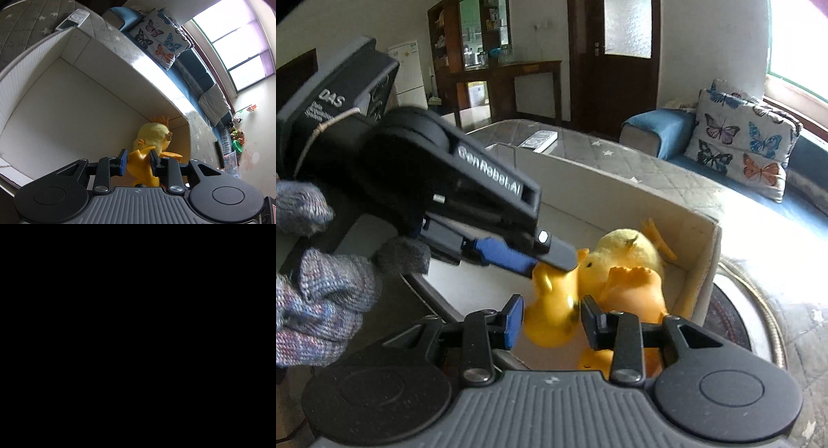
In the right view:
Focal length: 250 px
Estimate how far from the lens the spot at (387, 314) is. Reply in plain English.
Close to 21.1 cm.
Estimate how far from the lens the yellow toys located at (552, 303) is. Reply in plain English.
Close to 15.1 cm.
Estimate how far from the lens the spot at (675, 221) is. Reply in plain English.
Close to 21.3 cm.
